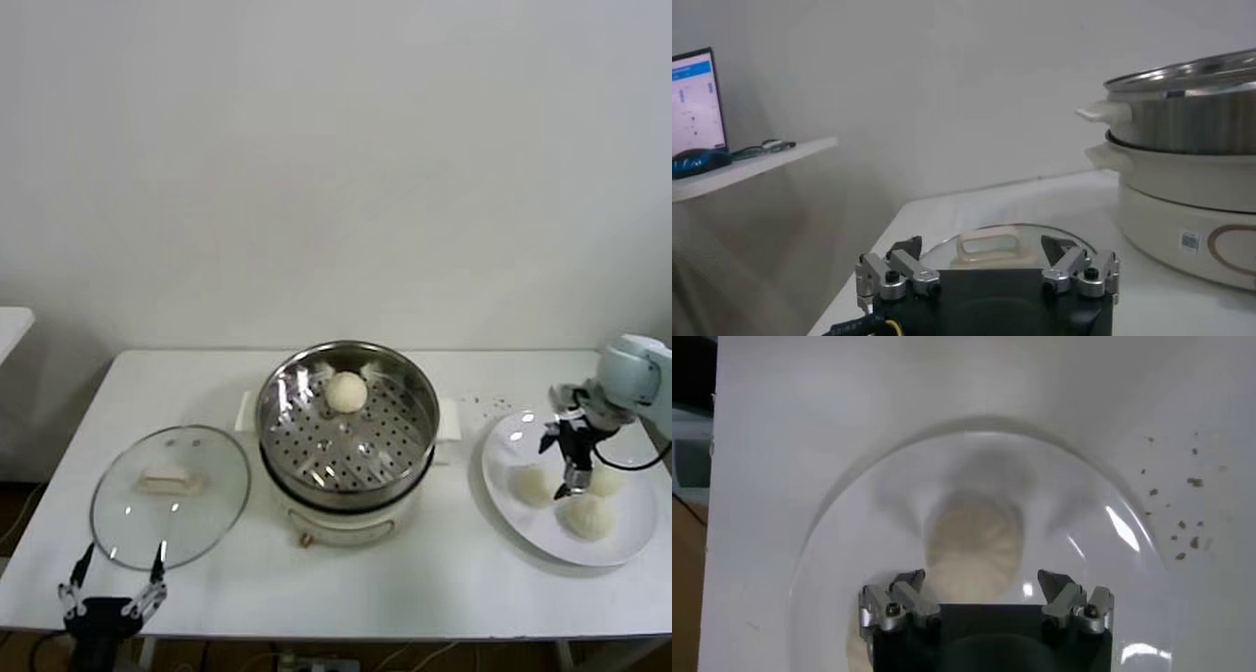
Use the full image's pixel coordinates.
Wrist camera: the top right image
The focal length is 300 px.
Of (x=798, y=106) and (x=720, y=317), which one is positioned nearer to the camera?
(x=798, y=106)

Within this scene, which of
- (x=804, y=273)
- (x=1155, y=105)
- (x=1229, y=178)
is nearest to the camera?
(x=1229, y=178)

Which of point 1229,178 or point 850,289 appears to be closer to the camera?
point 1229,178

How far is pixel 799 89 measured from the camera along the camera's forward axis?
0.76 metres

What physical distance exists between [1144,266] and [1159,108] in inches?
7.61

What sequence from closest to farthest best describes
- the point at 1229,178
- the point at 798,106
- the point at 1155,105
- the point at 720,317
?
the point at 1229,178
the point at 1155,105
the point at 798,106
the point at 720,317

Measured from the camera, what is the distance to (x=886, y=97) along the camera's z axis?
0.74 m

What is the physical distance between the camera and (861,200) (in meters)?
0.82

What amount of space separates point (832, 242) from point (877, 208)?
0.19m

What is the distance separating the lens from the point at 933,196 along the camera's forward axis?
78.6cm

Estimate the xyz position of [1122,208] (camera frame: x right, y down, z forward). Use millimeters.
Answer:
(216, 52, 414)

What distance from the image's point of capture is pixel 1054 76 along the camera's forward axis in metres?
0.68

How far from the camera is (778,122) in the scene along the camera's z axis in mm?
790

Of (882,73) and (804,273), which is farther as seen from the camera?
(804,273)

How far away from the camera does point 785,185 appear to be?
83.8 cm

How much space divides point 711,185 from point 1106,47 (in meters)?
0.75

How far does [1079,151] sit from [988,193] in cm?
24.1

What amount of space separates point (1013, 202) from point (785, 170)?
63.4cm

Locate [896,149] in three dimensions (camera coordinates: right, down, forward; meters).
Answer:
(-0.179, -0.053, 0.770)

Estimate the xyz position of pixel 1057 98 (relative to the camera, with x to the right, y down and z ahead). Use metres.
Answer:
(0.209, -0.165, 0.690)

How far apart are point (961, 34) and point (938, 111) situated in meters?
0.18

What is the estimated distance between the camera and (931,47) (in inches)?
27.31

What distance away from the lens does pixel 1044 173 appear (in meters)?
0.74
